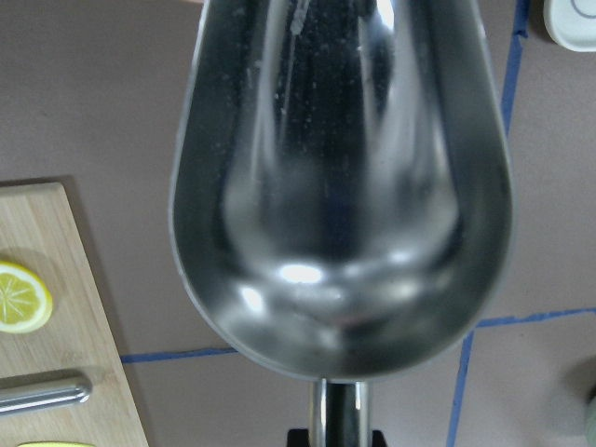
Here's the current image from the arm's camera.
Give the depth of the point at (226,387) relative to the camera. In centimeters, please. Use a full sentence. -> In camera coordinates, the point at (226,387) has a depth of 42.9 cm.
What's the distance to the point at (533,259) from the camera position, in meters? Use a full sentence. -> The camera sees the point at (533,259) at a depth of 0.395 m.
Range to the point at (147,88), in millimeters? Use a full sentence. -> The point at (147,88) has a depth from the camera of 297 mm.
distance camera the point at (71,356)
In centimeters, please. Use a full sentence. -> The distance between the lens and the point at (71,356) is 37.2 cm.
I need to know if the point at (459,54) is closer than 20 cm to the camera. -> Yep
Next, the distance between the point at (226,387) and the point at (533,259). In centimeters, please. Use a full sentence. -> Taking depth into account, the point at (226,387) and the point at (533,259) are 31.7 cm apart.
